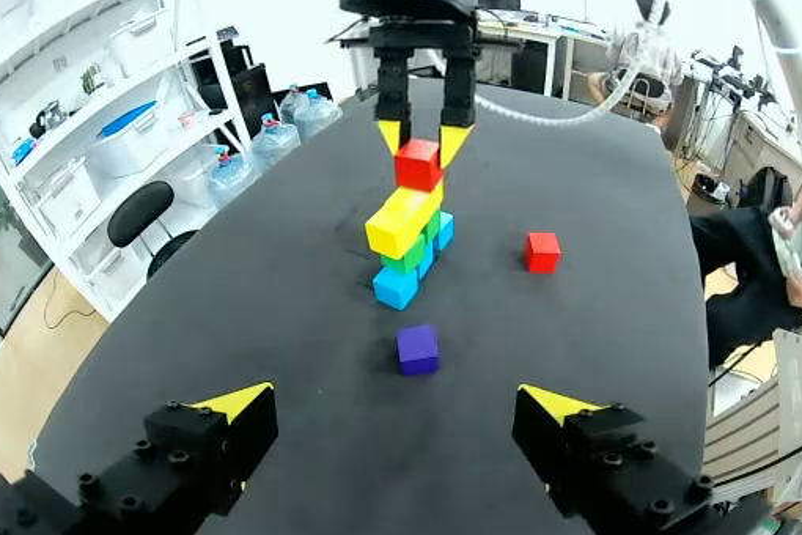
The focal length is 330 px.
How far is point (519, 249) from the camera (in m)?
0.35
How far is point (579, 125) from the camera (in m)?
0.56
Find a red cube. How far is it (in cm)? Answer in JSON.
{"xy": [541, 244], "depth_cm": 31.2}
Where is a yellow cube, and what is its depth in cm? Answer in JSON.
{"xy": [395, 228], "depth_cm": 26.0}
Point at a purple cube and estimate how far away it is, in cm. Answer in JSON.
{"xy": [415, 340], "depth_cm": 26.0}
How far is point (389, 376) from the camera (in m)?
0.27
